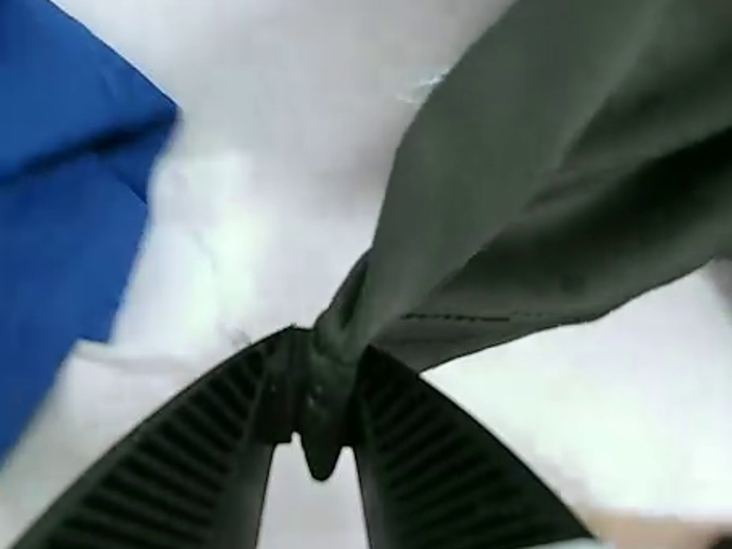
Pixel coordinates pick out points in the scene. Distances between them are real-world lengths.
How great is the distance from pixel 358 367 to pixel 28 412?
135mm

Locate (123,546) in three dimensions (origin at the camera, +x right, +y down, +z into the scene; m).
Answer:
(-0.028, 0.031, 0.084)

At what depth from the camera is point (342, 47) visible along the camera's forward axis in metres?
0.205

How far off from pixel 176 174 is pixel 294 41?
52 millimetres

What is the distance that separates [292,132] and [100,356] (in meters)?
0.087

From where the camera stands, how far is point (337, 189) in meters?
0.216

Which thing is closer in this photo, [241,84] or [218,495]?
[218,495]

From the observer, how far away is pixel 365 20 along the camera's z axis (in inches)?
7.95

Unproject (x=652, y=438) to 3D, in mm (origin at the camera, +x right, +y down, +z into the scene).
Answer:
(86, 50, 224)

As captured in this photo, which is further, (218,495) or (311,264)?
(311,264)

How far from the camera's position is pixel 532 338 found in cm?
22.1

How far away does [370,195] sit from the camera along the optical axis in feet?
0.707

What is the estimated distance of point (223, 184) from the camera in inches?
8.53

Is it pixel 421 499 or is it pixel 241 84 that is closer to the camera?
pixel 421 499

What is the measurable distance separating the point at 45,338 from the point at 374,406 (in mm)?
132

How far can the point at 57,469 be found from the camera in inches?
8.94

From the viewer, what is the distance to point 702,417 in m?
0.221
